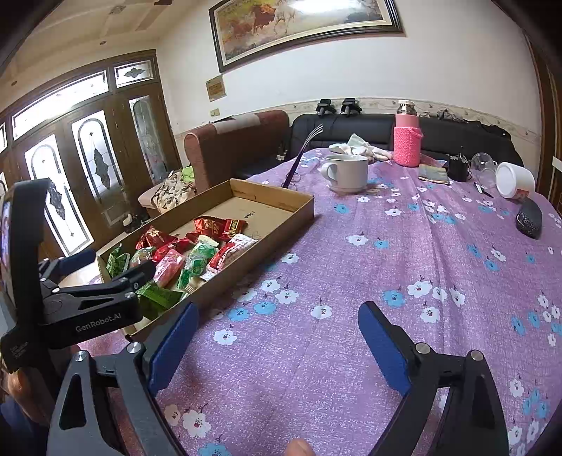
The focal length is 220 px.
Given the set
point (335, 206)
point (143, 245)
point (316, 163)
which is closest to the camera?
point (143, 245)

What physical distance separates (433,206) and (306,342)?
317 mm

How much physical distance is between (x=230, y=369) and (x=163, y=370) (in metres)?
0.104

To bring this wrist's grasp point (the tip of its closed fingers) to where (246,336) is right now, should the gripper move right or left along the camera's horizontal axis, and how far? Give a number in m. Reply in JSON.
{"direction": "left", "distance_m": 0.029}

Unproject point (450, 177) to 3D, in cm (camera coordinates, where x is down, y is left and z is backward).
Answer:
(-16.8, -44.8, -40.7)

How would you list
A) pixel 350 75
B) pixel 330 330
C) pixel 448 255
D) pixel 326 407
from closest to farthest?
pixel 326 407, pixel 330 330, pixel 448 255, pixel 350 75

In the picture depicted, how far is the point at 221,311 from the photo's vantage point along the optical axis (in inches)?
8.44

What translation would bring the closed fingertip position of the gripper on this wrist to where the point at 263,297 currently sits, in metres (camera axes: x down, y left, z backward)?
(0.022, 0.016, -0.091)

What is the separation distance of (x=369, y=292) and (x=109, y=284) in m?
0.231

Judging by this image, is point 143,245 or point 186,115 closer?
point 143,245

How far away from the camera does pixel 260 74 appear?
1.666 m

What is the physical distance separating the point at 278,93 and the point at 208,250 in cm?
205.0

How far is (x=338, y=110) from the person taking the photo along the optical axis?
1492 mm

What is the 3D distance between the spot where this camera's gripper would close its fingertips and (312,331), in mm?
72

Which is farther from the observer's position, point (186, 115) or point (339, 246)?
point (186, 115)

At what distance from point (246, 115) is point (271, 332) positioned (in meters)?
1.701

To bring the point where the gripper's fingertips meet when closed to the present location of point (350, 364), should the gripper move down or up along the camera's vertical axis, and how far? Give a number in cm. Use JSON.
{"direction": "down", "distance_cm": 6.1}

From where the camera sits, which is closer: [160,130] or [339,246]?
[339,246]

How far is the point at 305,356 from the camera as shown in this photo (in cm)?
15.9

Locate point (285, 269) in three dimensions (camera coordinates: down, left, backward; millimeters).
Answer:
(32, -9, -250)

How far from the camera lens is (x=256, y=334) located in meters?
0.184

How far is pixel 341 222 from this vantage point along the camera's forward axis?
313 mm

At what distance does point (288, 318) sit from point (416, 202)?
30.3 centimetres

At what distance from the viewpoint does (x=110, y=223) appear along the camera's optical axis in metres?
2.343

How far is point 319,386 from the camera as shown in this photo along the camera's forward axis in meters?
0.135

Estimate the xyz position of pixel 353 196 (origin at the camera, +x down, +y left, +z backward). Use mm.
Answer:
(-85, -141, -377)

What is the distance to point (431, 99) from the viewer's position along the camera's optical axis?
40.08 inches
